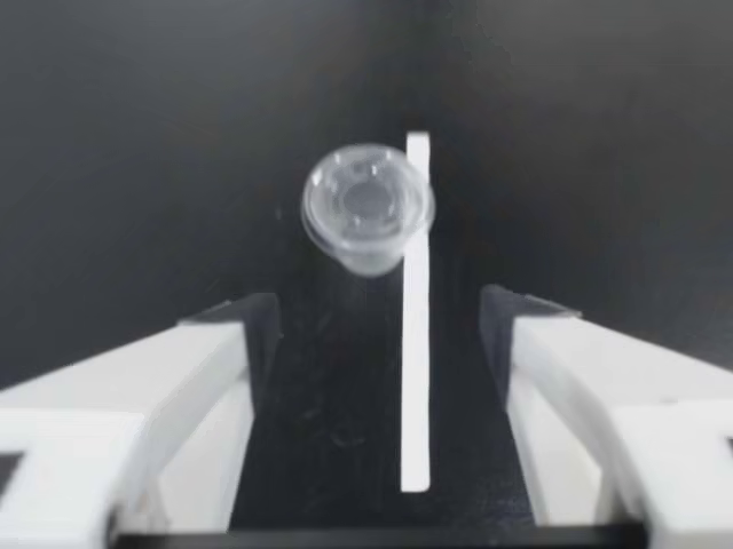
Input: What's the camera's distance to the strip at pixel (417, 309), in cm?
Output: 26.0 cm
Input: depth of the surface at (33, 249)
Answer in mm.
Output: 274 mm
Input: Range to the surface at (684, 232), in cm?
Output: 27.3 cm
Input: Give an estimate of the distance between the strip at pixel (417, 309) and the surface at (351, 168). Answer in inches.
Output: 2.4 in
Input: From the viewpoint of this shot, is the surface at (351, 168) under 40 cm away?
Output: yes
